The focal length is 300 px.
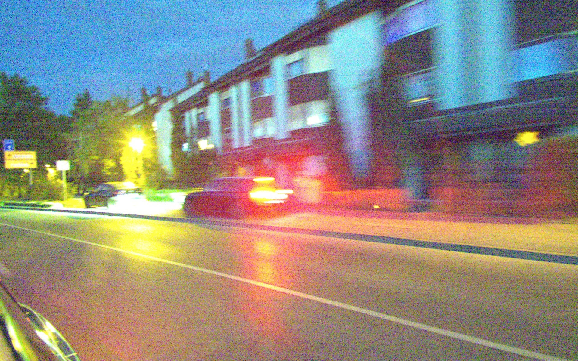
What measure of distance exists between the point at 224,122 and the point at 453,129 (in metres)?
16.4

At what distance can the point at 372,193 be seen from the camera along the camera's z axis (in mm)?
10331

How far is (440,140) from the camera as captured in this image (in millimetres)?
10962

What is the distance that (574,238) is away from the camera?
5.86 metres

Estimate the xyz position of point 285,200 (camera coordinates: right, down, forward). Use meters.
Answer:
(0.03, 0.71, 10.47)

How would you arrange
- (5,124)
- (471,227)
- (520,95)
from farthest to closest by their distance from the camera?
1. (5,124)
2. (520,95)
3. (471,227)

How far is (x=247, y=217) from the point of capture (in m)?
9.99

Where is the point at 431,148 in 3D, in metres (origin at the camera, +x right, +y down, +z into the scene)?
(5.70, -1.18, 11.64)

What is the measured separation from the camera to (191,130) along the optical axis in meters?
28.6

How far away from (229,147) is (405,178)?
14718 millimetres

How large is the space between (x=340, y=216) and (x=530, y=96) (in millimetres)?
6636

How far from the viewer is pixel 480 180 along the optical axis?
8.97 metres

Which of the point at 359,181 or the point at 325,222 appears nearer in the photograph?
the point at 325,222

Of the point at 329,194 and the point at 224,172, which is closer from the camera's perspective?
the point at 329,194

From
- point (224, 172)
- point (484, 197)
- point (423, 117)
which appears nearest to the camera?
point (484, 197)

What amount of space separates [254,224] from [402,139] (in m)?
5.16

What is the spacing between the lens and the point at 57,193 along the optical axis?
2120 centimetres

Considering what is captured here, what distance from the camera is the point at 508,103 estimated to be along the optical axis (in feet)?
30.7

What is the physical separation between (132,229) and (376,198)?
27.7 feet

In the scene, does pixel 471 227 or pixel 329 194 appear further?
pixel 329 194

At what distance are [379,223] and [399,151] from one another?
228 cm

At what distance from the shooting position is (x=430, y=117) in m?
11.0

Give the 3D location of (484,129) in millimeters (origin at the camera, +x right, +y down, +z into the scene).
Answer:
(6042, -1463, 9067)
